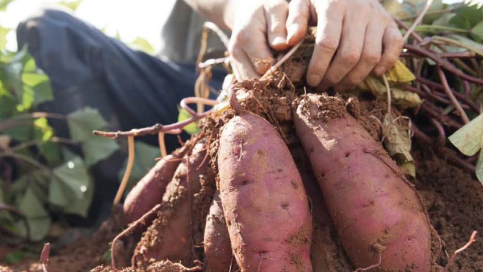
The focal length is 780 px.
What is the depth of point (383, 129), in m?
0.777
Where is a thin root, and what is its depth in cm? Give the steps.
Location: (127, 170)
Endpoints: (116, 204), (133, 136)
Size in the image = √((133 − 116)² + (204 − 136)²) = 70 px
Real size ≈ 7.8 cm
Depth = focal length × real size / size in the image = 780 × 7.8 / 70 = 86.9 cm
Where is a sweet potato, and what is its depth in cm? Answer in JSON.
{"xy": [266, 211], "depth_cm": 68.7}
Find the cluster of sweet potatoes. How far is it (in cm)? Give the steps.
Location: (279, 206)
Endpoints: (126, 198), (426, 215)
Size in the image = √((426 − 126)² + (215 − 198)²) = 300 px
Real size ≈ 27.3 cm
Depth = focal length × real size / size in the image = 780 × 27.3 / 300 = 71.0 cm
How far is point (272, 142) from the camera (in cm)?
71.7
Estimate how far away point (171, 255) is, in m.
0.780
